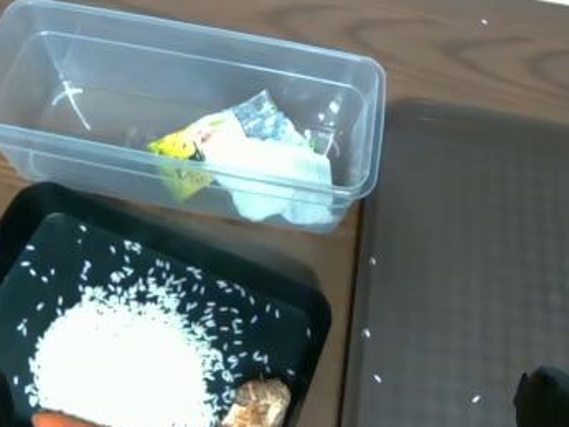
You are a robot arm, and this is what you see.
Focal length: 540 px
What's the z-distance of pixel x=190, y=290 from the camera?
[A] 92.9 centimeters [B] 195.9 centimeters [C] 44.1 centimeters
C

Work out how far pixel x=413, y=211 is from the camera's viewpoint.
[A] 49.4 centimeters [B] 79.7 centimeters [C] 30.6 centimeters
A

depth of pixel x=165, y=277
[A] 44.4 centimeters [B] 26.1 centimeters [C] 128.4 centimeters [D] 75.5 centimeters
A

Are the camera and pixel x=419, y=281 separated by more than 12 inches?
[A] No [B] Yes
B

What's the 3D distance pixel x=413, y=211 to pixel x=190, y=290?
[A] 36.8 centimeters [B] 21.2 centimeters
B

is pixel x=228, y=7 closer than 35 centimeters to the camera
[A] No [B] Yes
A

